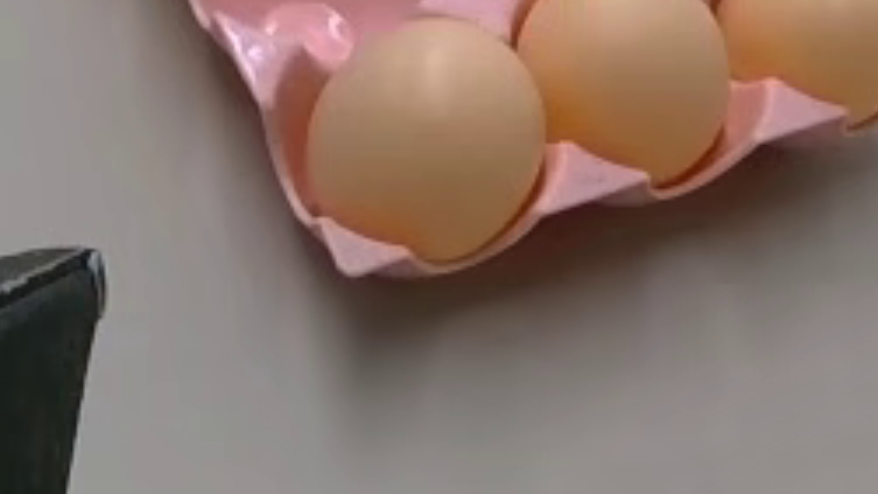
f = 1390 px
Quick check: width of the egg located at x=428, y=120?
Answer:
39 mm.
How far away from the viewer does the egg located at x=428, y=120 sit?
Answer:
224 mm.
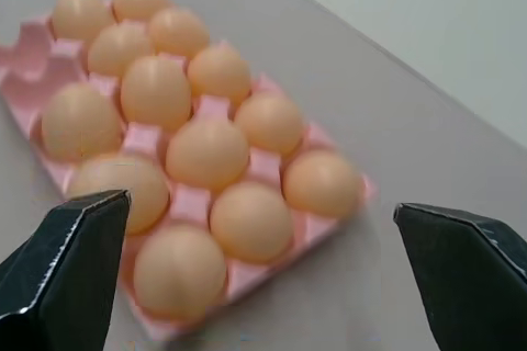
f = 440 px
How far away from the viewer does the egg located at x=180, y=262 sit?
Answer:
177 mm.
